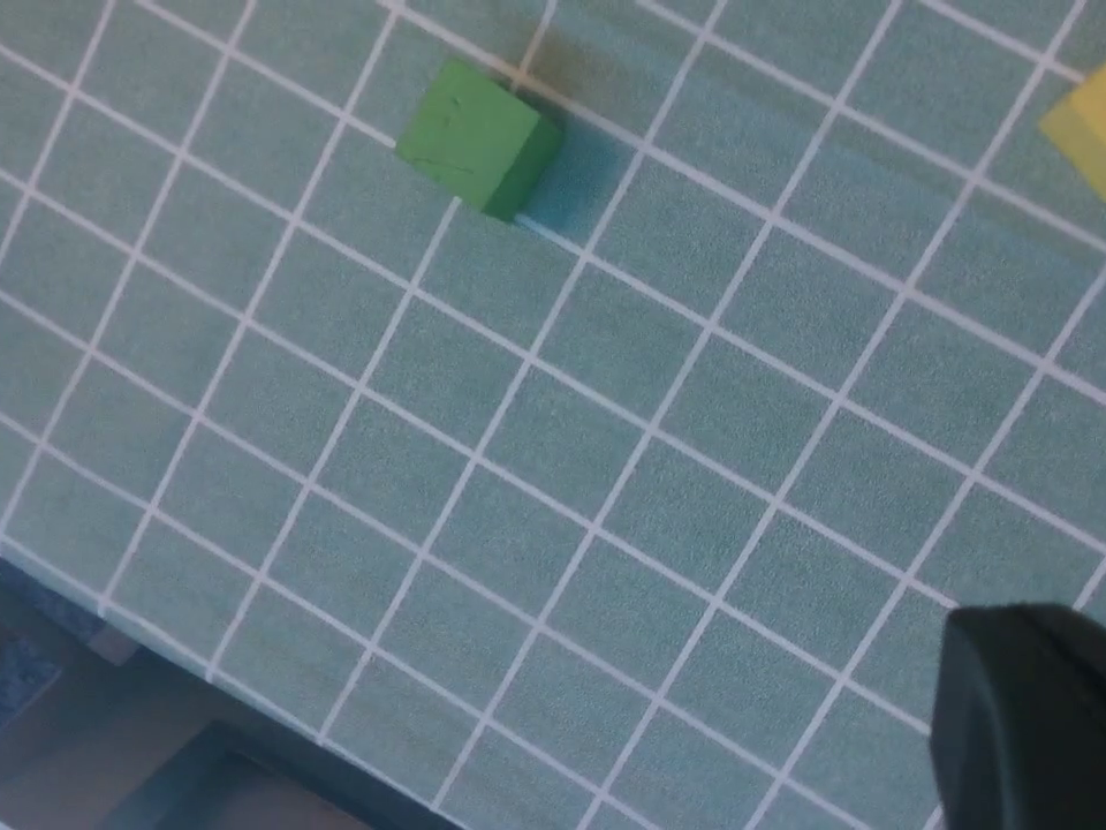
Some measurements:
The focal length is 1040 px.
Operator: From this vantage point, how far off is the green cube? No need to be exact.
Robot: 325 mm
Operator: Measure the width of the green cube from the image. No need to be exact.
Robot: 44 mm
